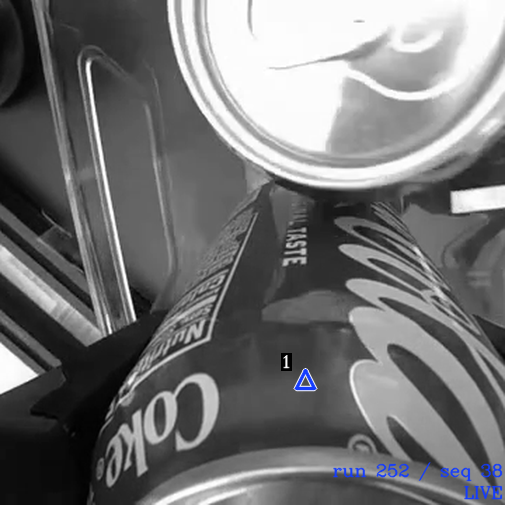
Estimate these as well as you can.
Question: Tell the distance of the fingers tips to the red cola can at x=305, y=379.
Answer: roughly 0.057m

